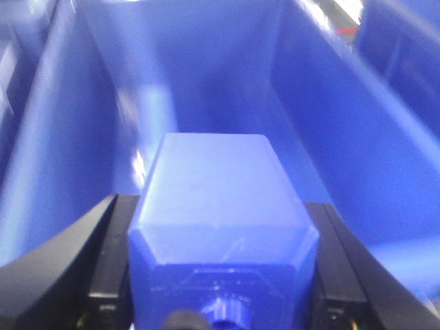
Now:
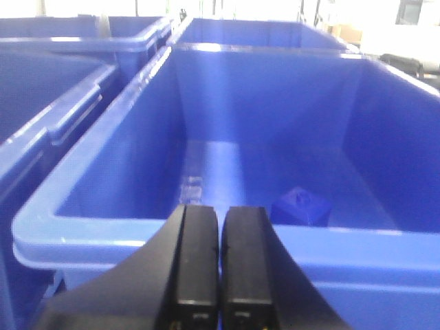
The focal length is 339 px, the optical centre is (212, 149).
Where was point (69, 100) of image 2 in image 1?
out of view
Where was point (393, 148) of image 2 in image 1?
[309, 94]
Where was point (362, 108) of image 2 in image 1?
[284, 45]
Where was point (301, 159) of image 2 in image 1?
[232, 99]
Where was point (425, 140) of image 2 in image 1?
[333, 94]
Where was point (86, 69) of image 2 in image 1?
out of view
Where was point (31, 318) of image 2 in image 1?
out of view
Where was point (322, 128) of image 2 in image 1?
[249, 64]
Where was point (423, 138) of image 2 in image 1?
[331, 92]
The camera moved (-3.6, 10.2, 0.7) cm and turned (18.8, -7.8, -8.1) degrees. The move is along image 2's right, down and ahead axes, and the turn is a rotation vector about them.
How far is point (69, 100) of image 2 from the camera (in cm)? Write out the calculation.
In image 1: out of view, so can't triangulate
Estimated depth ≈ 31.4 cm
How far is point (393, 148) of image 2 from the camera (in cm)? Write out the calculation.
In image 1: (309, 94)
Lens distortion: small
With the camera's turn undone = (309, 94) rotated by (-18.8, 7.8, 8.1) degrees = (362, 225)
Disparity in y = 225 − 148 = 77 px
Pixels from centre = 225 − 149 = 76 px
Depth = (focal length × move down − pixels from centre × move ahead) ÷ disparity = (339 × 10.2 − 76 × 0.7) ÷ 77 = (3457.8 − 53.2) ÷ 77 = 3404.6 ÷ 77 = 44.2 cm
